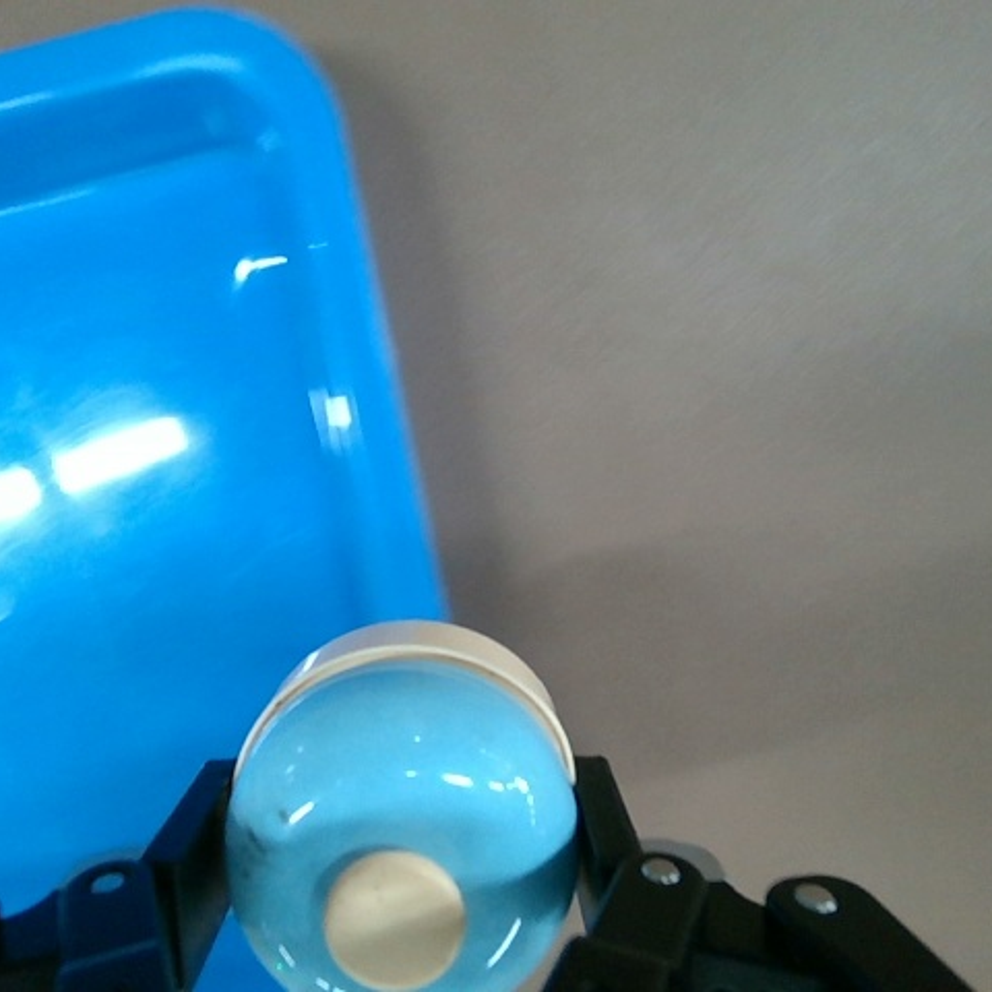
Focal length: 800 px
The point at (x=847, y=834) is 0 inches above the table.
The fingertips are 3 inches off the table.
